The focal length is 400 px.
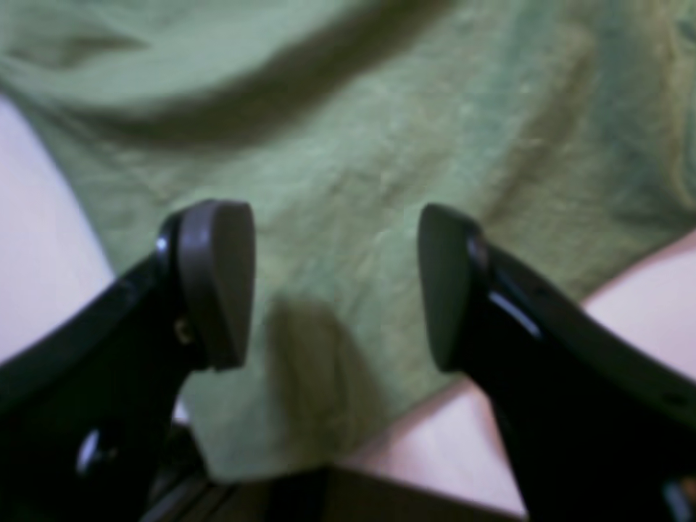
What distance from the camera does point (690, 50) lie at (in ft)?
0.500

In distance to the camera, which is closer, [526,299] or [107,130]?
[526,299]

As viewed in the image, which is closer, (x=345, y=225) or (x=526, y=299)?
(x=526, y=299)

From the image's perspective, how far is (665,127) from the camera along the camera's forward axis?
0.147 meters

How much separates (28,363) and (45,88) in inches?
6.56

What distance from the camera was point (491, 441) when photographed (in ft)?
0.457

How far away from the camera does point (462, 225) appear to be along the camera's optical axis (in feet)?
0.285

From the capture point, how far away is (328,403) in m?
0.145

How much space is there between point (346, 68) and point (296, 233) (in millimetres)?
73

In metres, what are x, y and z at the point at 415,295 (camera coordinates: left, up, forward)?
(-0.026, -0.013, 0.151)

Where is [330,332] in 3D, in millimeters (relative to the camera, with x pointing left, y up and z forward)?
(7, -27, 150)

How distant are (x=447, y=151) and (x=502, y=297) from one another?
0.095 metres

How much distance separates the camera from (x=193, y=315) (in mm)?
84

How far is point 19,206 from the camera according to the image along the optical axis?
0.548 feet

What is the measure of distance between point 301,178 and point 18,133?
0.132 metres

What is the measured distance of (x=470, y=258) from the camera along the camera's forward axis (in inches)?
3.25

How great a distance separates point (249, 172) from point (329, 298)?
0.205 ft

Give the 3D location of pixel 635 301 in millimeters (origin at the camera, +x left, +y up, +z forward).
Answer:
(-101, -14, 142)

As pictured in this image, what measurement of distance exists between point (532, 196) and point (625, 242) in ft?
0.116

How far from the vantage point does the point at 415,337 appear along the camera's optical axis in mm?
149
